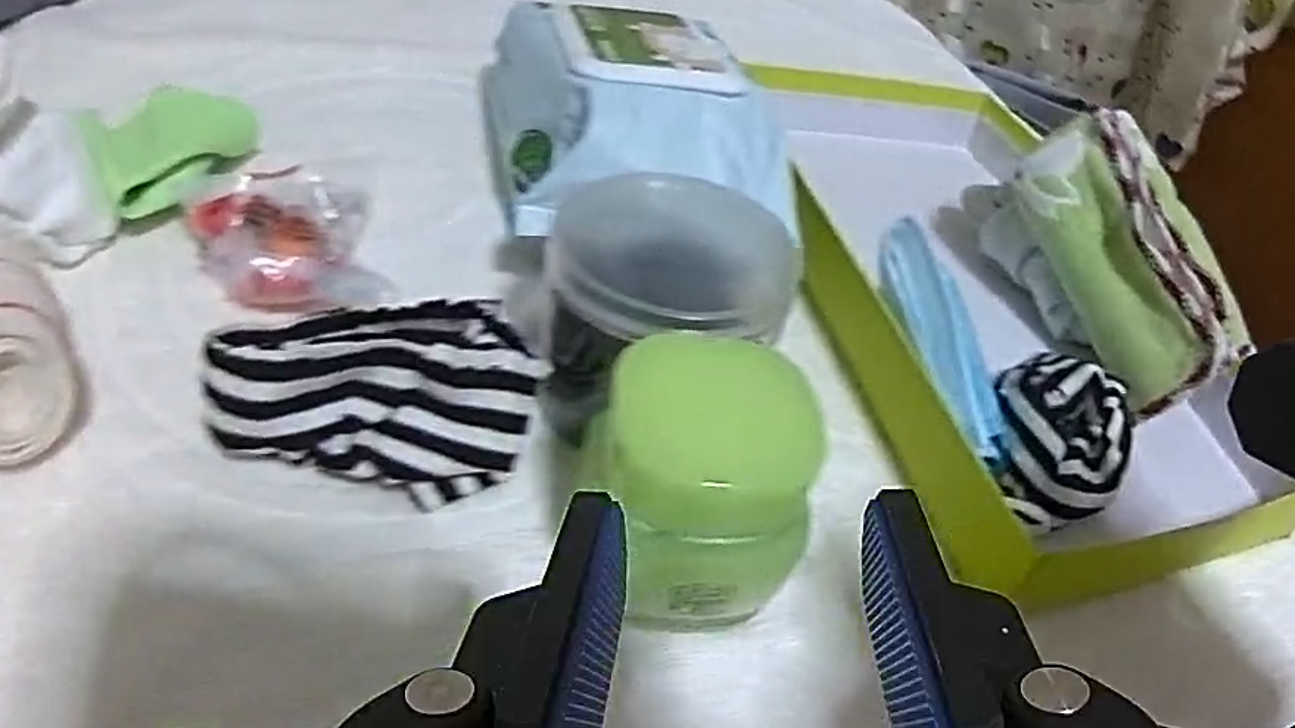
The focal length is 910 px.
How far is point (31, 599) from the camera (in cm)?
16.2
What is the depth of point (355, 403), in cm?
21.4
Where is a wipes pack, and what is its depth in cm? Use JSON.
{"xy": [588, 95], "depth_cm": 28.6}
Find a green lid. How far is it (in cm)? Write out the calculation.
Pixel: (710, 428)
Endpoints: (597, 423), (825, 451)
Span in the image = sqrt((825 - 597)**2 + (451 - 423)**2) = 230 px
Real span ~ 5.0 cm
Depth = focal length * real span / span in the image = 910 * 5.0 / 230 = 19.8 cm
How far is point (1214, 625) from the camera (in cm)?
24.7
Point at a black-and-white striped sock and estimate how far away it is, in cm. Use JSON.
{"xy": [416, 401], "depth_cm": 21.9}
